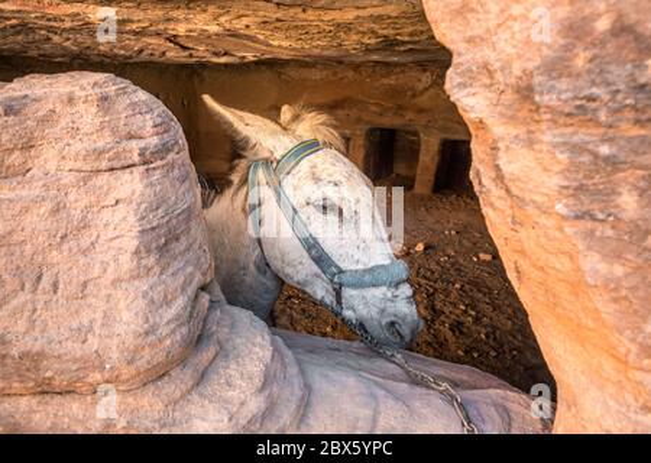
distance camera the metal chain 1.29 meters from the camera.
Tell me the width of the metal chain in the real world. Probably around 0.02 meters.
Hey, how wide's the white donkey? Around 0.38 meters, I'd say.
